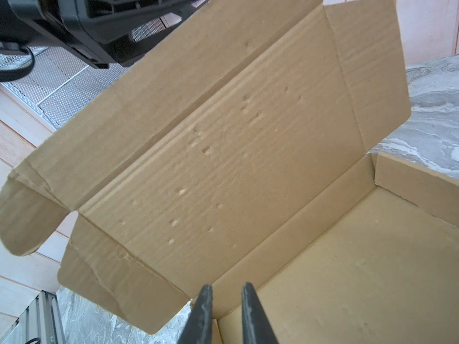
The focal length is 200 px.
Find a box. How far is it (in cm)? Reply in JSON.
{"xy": [210, 167], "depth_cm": 15.4}
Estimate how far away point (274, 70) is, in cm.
14.8
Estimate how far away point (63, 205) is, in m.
0.13
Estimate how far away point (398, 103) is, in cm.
21.4
